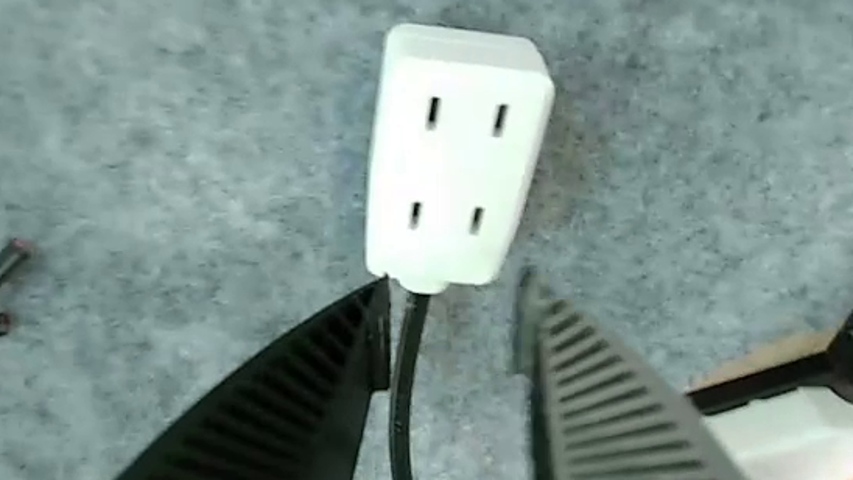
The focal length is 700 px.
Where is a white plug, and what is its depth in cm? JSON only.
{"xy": [464, 98], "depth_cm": 11.6}
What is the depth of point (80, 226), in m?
0.151
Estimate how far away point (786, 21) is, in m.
0.138
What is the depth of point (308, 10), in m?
0.129
